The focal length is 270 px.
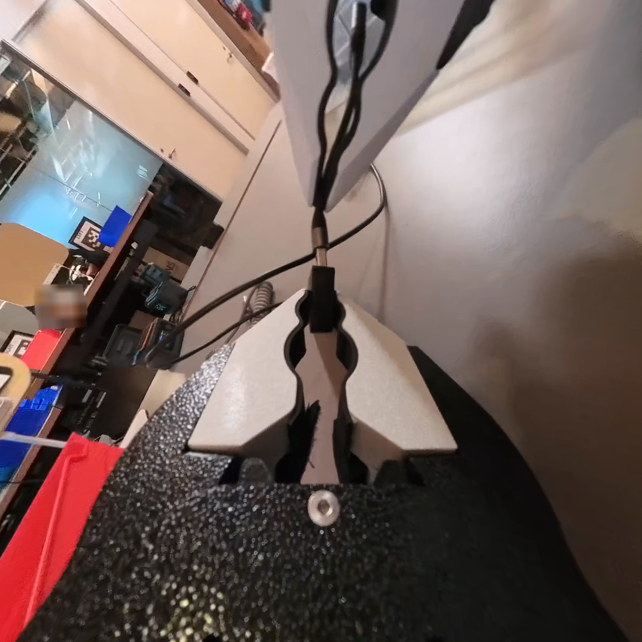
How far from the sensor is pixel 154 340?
428 millimetres

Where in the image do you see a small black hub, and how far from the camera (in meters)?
[323, 302], 0.125 meters

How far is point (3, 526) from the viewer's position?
4.378 ft

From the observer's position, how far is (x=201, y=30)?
3747 millimetres

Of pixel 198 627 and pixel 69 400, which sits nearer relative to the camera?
pixel 198 627

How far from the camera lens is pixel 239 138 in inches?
161.61

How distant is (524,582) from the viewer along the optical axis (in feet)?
0.136

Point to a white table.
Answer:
(486,243)

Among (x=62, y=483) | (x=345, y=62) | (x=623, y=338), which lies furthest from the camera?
(x=345, y=62)

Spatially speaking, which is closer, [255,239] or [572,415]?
[572,415]

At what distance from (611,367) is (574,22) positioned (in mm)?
224

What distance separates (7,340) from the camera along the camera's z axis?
6.096 feet

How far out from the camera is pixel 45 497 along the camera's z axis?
0.211m

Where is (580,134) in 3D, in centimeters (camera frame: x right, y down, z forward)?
(13.3, -9.6, 13.8)

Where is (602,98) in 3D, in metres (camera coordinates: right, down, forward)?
(0.144, -0.114, 0.138)

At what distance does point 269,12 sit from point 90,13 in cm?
513.0

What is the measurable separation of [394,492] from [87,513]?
200 mm

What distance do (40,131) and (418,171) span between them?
4.401 meters

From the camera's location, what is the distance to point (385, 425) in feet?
0.226
